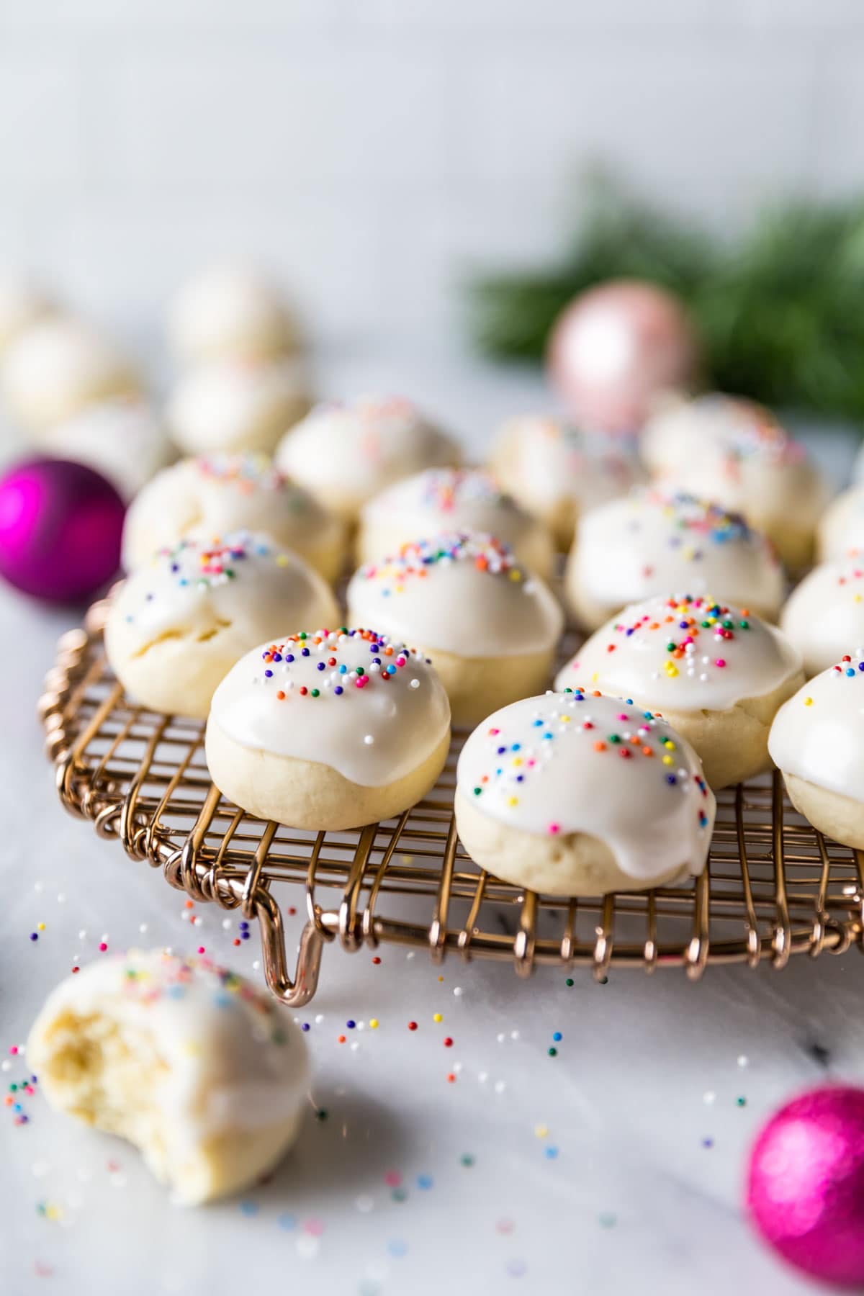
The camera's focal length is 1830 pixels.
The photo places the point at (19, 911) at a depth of 346 mm.
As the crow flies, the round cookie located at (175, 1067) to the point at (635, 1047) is 81 mm.
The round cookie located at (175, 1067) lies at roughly 273 mm from the camera.
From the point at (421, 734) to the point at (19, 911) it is 86 mm.
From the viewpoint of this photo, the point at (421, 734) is 326 mm away.
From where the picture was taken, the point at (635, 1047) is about 309 mm away.
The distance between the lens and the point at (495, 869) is 308 mm.
